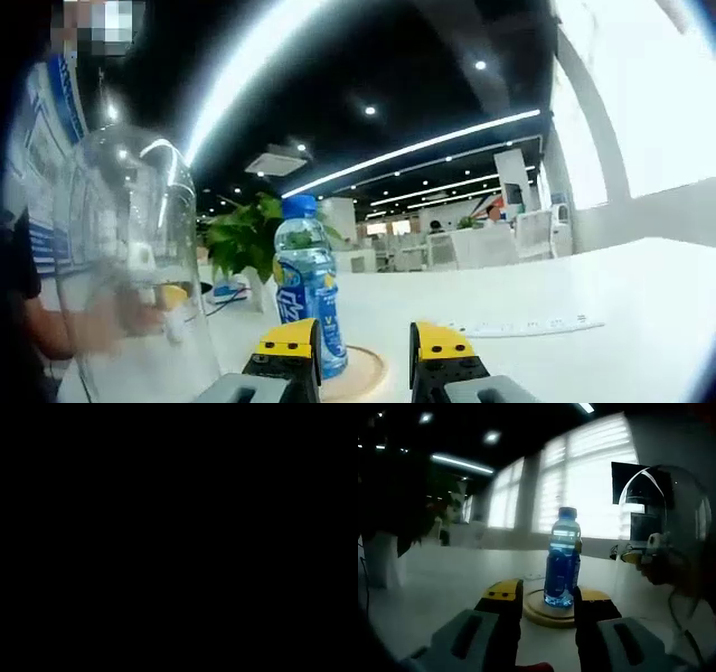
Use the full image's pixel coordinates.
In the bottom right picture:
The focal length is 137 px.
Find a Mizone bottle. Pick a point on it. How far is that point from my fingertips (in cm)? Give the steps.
Where the fingertips would meet: at (550, 577), depth ≈ 12.4 cm
Mizone bottle: at (562, 558), depth ≈ 25.6 cm
Ahead = object depth - fingertip depth = 25.6 - 12.4 = 13.2 cm
Right of the fingertips ≈ 2.2 cm
Down from the fingertips ≈ 1.5 cm
Total distance = sqrt(ahead^2 + right^2 + down^2) = sqrt(13.2^2 + 2.2^2 + 1.5^2) = 13.5 cm
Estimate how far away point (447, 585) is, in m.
0.254
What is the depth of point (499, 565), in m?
0.570
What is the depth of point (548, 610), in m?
0.233
